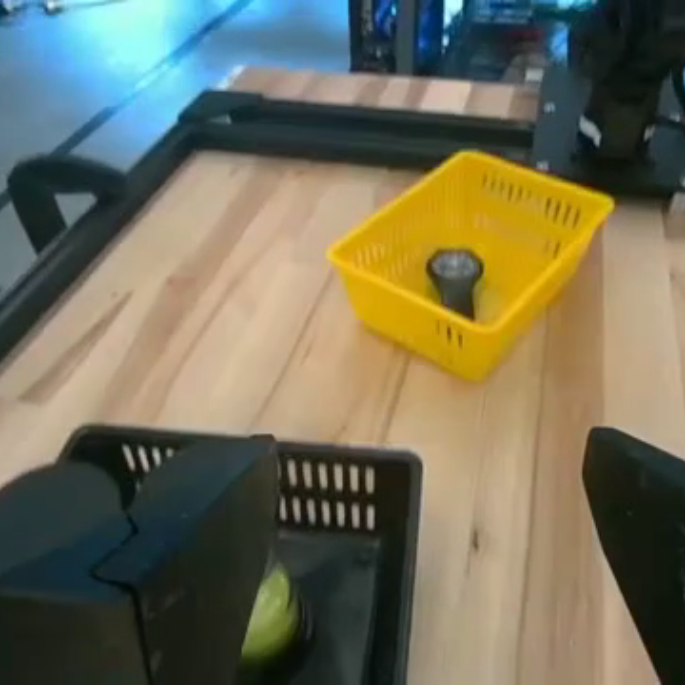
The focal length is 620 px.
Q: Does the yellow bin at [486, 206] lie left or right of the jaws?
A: Pretty sure it's right.
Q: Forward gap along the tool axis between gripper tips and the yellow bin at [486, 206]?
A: Approx. 35.3 cm.
